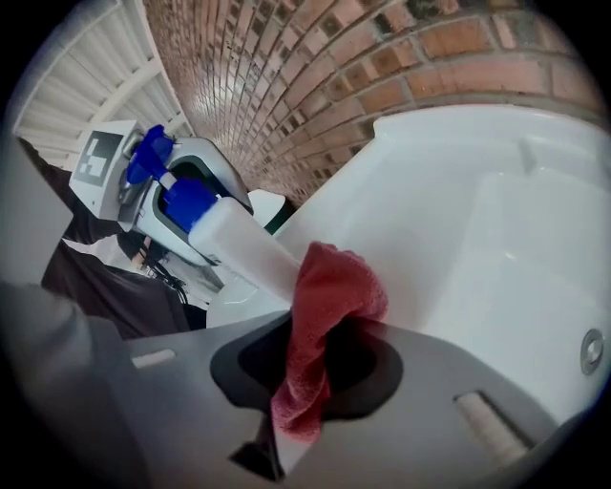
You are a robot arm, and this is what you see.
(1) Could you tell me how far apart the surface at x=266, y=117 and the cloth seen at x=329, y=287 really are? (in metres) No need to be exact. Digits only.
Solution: 0.77
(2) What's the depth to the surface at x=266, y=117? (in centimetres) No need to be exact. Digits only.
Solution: 53
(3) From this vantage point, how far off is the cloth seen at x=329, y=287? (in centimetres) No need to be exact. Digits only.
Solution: 8
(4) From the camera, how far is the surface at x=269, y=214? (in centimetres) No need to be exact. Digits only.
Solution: 129
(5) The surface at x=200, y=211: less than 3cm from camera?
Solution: No.
